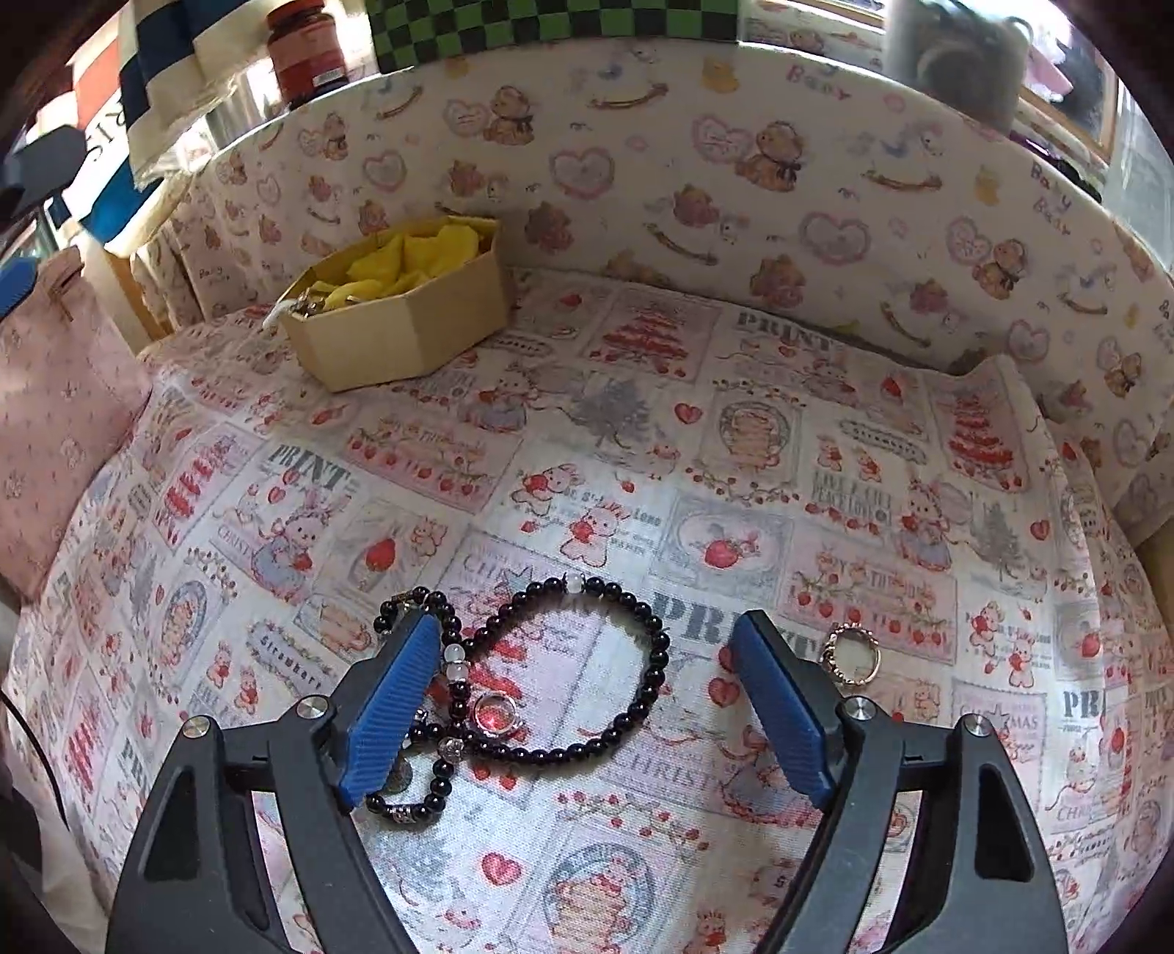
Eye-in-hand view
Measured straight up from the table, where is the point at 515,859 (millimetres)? 0 millimeters
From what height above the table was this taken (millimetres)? 126 millimeters
